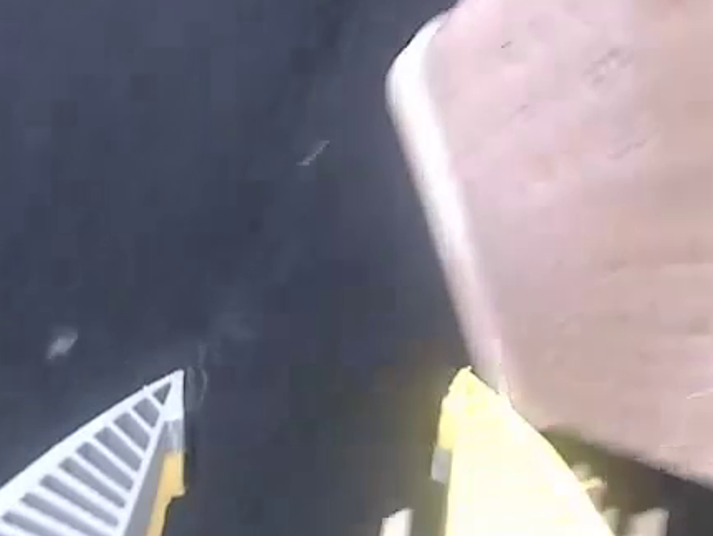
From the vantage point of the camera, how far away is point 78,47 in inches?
9.51

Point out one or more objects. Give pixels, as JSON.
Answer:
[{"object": "basket", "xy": [621, 220]}]

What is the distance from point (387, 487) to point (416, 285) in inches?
2.75

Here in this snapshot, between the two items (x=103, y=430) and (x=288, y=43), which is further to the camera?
(x=288, y=43)

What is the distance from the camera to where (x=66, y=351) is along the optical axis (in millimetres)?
239

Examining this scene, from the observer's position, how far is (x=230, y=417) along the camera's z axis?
0.25 meters

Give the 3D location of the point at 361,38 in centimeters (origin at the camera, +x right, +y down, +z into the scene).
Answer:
(0.1, -7.8, 26.0)

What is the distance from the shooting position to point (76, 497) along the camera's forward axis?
0.302ft

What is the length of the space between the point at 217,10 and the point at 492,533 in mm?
207

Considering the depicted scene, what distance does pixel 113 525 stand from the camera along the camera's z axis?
0.289 feet

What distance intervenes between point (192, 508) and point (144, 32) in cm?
16.0

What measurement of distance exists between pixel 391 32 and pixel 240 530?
0.18 metres

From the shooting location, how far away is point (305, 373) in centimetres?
25.4

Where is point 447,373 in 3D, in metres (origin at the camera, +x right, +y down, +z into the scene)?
(0.031, 0.036, 0.265)

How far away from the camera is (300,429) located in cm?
25.4

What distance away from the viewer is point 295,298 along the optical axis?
25.3 centimetres

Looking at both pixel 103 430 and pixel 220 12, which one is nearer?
pixel 103 430
